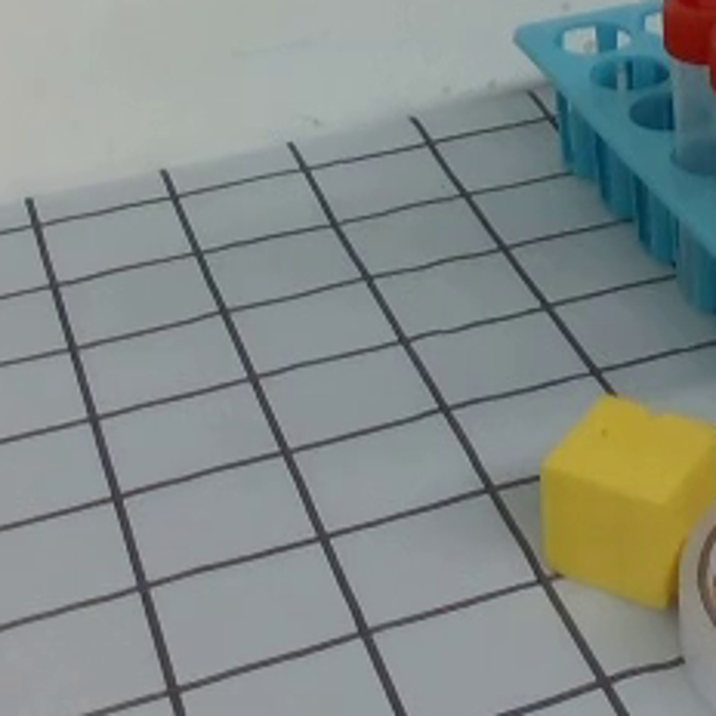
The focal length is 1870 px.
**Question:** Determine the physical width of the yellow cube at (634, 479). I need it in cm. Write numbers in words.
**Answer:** Four centimetres

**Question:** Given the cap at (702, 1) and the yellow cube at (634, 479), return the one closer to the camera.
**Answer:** The yellow cube

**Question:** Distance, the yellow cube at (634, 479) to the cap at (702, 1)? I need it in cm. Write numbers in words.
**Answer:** Sixteen centimetres

